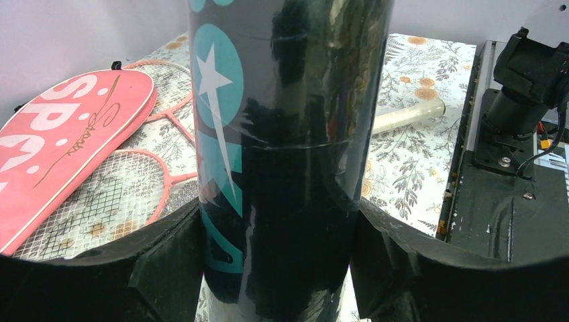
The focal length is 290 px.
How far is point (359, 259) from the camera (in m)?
0.129
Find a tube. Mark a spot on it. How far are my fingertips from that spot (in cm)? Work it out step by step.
Where the fingertips would meet: at (281, 200), depth ≈ 14.9 cm
Tube: at (287, 54), depth ≈ 7.3 cm
Ahead = object depth − fingertip depth = 7.3 − 14.9 = -7.6 cm
Right of the fingertips ≈ 0.3 cm
Down from the fingertips ≈ -4.6 cm
Total distance = √(ahead² + right² + down²) = √((-7.6)² + 0.3² + (-4.6)²) = 8.9 cm
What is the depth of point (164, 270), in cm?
9.0
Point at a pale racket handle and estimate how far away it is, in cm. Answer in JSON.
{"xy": [427, 110], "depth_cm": 44.3}
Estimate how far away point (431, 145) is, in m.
0.437
